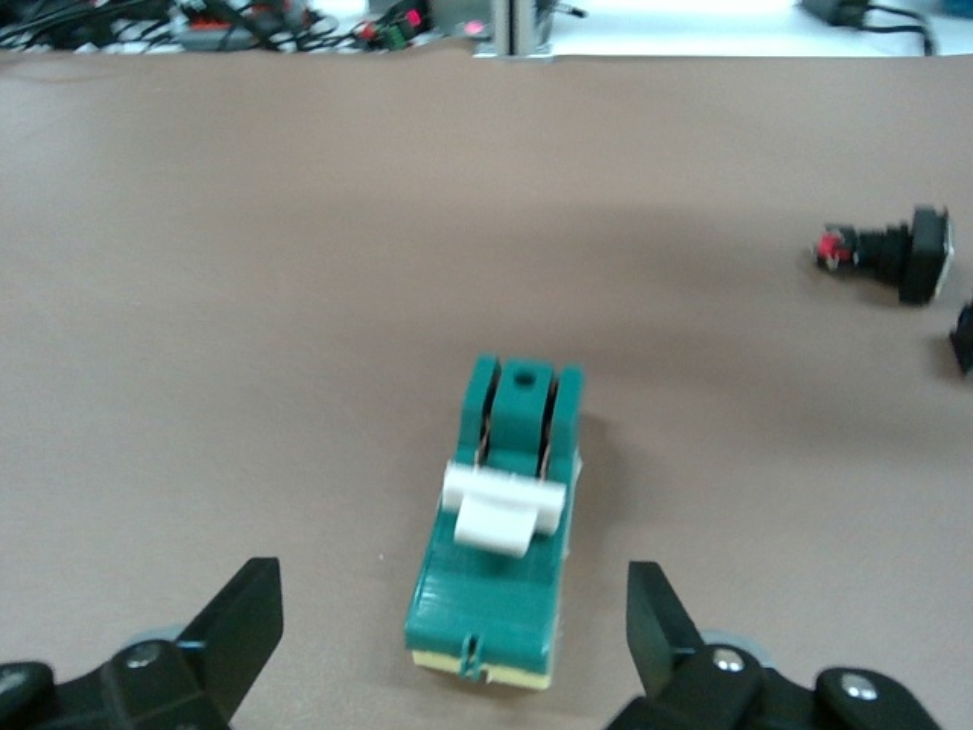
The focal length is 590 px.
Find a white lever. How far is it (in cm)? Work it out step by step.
Location: (494, 511)
Edges: (441, 499), (559, 525)
Apparent size = sqrt((559 - 441)^2 + (525 - 499)^2) = 121 px
True size: about 3.8 cm
Distance = focal length * true size / apparent size = 590 * 3.8 / 121 = 18.5 cm
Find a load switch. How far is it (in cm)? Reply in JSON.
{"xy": [494, 555], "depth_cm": 18.5}
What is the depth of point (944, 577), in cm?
20.7
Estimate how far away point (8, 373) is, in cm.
29.6
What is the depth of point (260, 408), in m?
0.275
